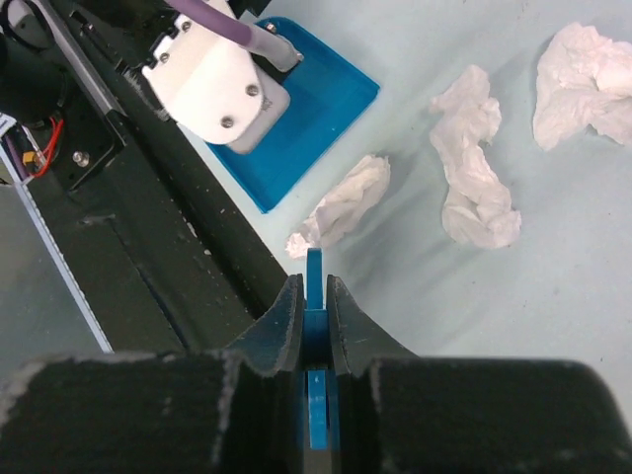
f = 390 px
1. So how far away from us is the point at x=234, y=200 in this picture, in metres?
~0.316m.
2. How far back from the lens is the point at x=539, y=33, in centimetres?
~26.6cm.
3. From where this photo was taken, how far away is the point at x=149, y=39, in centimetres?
~20.8cm.
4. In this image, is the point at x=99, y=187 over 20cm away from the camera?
Yes.
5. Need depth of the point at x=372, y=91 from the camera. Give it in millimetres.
~292mm.
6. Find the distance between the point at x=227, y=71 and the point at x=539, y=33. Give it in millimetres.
~223mm.
